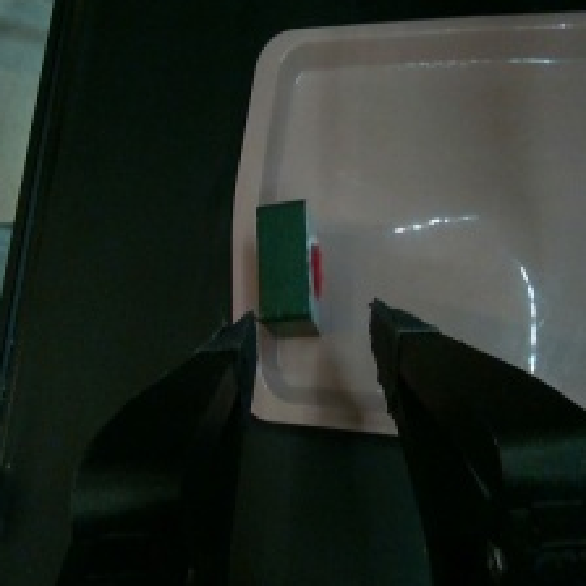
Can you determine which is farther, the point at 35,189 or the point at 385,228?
the point at 35,189

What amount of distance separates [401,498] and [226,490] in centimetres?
9.9

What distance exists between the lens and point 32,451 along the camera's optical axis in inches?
8.12

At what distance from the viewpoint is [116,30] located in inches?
9.87

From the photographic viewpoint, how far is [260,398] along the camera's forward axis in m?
0.19

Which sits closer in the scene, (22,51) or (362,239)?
(362,239)

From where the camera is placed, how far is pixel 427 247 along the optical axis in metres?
0.20

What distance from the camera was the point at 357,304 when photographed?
0.20 metres

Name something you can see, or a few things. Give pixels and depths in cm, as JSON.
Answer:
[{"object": "pink plate", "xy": [480, 181], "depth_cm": 19.9}]

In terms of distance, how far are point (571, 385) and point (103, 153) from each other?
10.00 inches

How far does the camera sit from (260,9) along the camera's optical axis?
0.24 meters

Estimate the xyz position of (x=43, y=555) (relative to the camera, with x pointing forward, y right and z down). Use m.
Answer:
(0.196, -0.118, 0.093)

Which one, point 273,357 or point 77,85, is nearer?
point 273,357

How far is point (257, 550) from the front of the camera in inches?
7.17

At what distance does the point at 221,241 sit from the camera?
214 millimetres

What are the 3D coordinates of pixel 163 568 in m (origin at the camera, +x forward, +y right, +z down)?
(0.068, -0.021, 0.034)

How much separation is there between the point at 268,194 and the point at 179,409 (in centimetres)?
13.5
